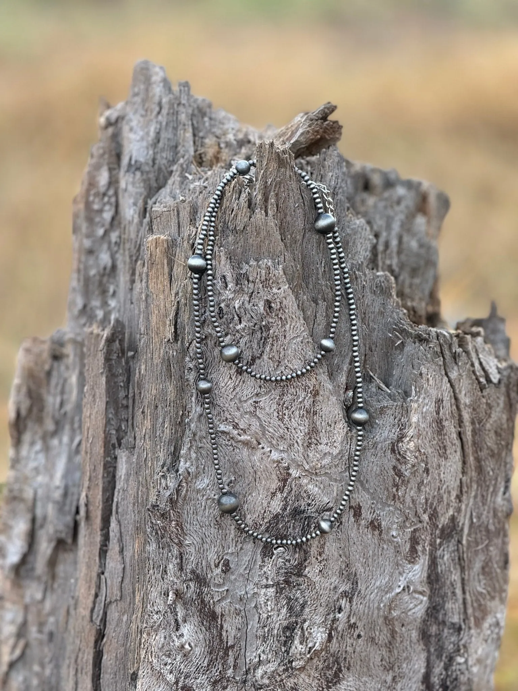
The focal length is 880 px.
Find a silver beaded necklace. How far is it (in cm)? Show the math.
Location: (234, 354)
Edge pixels: (253, 160), (289, 542)
Apparent span = √((289 − 253)² + (542 − 160)²) = 384 px
Physical span ≈ 23.0 cm
Depth = focal length × physical span ÷ apparent span = 880 × 23.0 ÷ 384 = 52.7 cm
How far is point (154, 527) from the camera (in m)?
0.515
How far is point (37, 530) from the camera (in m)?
0.664
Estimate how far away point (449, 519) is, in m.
0.550
